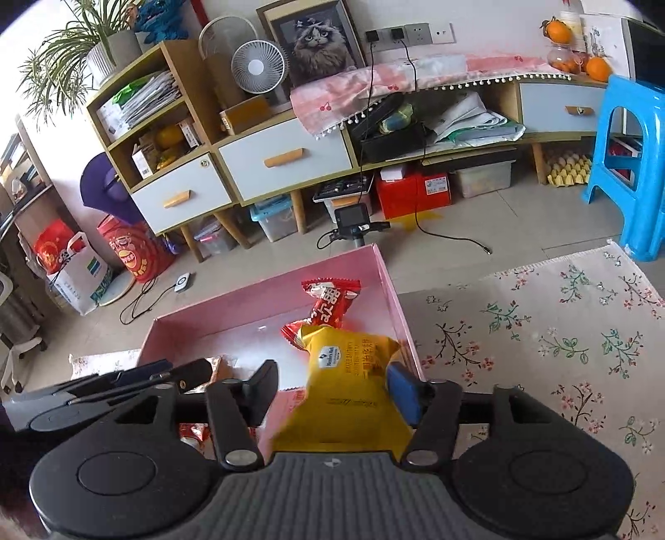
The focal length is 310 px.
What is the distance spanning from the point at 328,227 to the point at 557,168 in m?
0.879

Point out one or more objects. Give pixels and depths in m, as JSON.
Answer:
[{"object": "yellow foil snack bag", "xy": [353, 374], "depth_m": 0.172}]

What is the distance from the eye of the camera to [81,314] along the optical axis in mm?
1277

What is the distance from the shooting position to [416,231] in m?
0.875

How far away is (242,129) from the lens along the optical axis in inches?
30.32

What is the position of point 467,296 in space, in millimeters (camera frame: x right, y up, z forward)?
(115, -2, 249)

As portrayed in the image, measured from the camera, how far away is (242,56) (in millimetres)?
698

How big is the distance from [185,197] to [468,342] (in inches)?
37.26

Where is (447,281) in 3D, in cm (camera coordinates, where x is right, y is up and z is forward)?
(27.5, 3.1, 71.2)

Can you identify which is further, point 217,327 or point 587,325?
point 217,327

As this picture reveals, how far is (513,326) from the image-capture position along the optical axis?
212 mm

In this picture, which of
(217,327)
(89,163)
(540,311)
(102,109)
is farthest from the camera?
(89,163)

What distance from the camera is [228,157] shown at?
32.11 inches

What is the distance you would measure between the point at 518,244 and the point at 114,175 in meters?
1.363

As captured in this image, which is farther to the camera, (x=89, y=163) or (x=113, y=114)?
(x=89, y=163)

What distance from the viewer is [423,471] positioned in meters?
0.053

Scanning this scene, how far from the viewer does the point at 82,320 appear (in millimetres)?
1237

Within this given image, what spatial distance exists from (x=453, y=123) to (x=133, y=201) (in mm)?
1145
